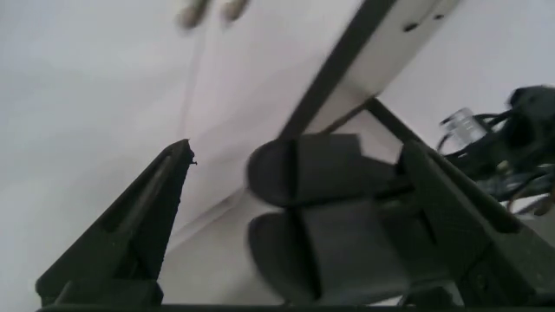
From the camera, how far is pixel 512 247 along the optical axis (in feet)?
0.230

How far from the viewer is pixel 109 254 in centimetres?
6.9

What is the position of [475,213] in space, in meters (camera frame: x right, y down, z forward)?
(0.058, 0.016, 0.080)

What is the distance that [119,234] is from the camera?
74 mm

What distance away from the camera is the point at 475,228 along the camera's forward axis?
0.255ft

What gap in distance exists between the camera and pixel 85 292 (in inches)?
2.39

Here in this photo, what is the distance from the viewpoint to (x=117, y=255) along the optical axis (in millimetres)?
69

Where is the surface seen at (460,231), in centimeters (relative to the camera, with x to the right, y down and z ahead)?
(5.7, 2.3, 8.5)

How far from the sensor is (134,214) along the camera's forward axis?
8.1 cm

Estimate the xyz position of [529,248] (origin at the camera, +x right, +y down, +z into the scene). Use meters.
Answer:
(0.065, 0.023, 0.070)

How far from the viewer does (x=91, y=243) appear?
0.072 metres

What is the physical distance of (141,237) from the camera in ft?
0.261
